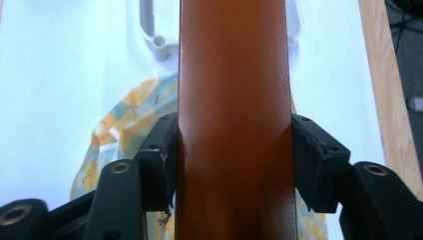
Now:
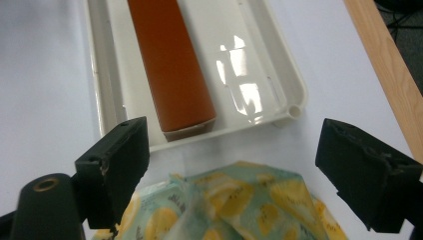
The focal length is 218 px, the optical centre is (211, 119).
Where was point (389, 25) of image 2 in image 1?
[396, 24]
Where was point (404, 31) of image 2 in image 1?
[409, 33]
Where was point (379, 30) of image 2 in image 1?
[377, 3]
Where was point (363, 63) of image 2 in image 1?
[355, 24]
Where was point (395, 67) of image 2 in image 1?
[382, 37]
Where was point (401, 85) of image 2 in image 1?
[383, 52]
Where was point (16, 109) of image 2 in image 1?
out of view
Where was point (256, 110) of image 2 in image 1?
hidden
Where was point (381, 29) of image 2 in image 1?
[379, 3]
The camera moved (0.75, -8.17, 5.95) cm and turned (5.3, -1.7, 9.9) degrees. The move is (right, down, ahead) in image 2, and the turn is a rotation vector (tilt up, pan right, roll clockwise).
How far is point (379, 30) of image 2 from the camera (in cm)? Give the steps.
In image 1: (377, 3)
Lens distortion: small
Without the rotation = (377, 3) rotated by (-5.3, 1.7, -9.9) degrees = (359, -1)
Shift in y = -1 - 30 = -31 px
Pixels from centre = -1 - 119 = -120 px
Depth = (focal length × move down - pixels from centre × move ahead) / shift = (218 × (-8.17) - (-120) × 5.95) / (-31) = (-1781.06 - (-714)) / (-31) = -1067.06 / (-31) = 34.4 cm
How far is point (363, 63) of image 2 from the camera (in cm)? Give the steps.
In image 1: (355, 24)
Lens distortion: small
Without the rotation = (355, 24) rotated by (-5.3, 1.7, -9.9) degrees = (342, 23)
Shift in y = 23 - 63 = -40 px
Pixels from centre = 23 - 119 = -96 px
Depth = (focal length × move down - pixels from centre × move ahead) / shift = (218 × (-8.17) - (-96) × 5.95) / (-40) = (-1781.06 - (-571.2)) / (-40) = -1209.86 / (-40) = 30.2 cm
